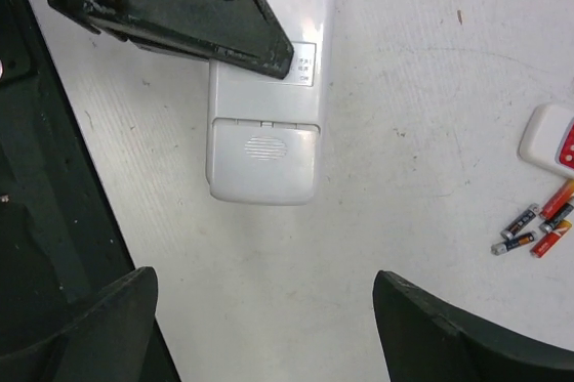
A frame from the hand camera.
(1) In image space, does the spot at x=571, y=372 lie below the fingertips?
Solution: yes
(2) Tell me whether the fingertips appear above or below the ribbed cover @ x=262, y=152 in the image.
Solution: below
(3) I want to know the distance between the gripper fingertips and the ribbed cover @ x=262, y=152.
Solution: 6.2 cm
